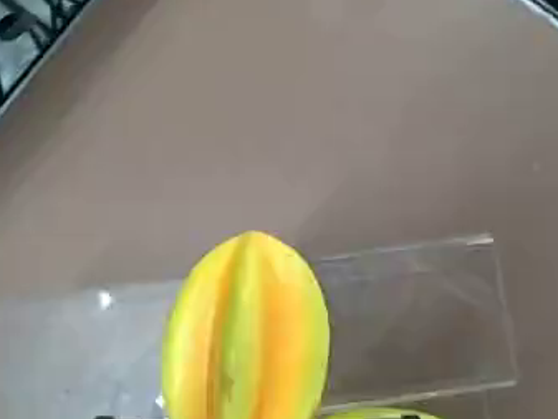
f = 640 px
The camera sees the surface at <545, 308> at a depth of 18.5in.
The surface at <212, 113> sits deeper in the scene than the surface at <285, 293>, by 8.7in.
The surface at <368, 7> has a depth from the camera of 20.0in.
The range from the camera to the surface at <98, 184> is 19.2in.
